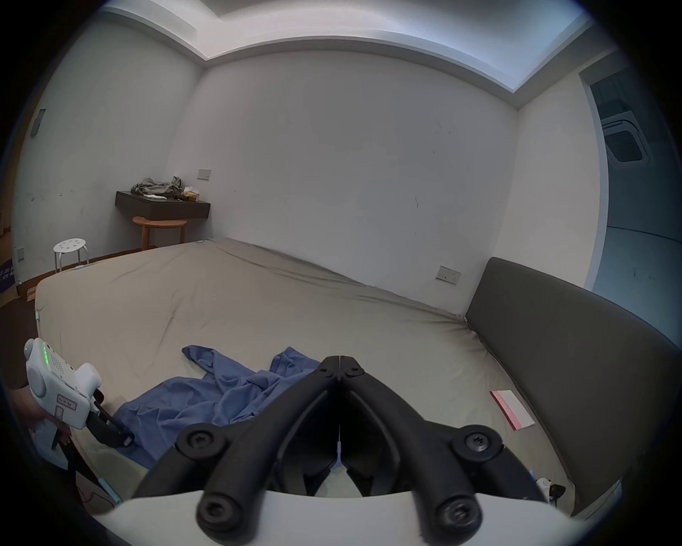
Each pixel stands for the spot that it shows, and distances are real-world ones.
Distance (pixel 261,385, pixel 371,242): 113.7 cm
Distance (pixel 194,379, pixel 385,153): 149.3 cm
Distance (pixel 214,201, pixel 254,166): 48.8 cm
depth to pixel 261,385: 37.2 cm
